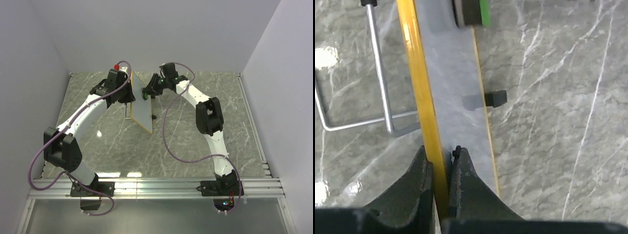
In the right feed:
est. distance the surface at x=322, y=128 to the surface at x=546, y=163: 9.8 inches.
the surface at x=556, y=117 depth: 15.1 inches.
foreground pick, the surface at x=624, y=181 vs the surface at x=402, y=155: The surface at x=402, y=155.
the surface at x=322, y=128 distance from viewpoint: 11.7 inches.
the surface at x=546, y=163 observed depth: 15.2 inches.
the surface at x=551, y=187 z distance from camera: 15.5 inches.
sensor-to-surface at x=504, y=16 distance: 13.6 inches.
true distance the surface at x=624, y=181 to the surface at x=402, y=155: 11.7 inches.
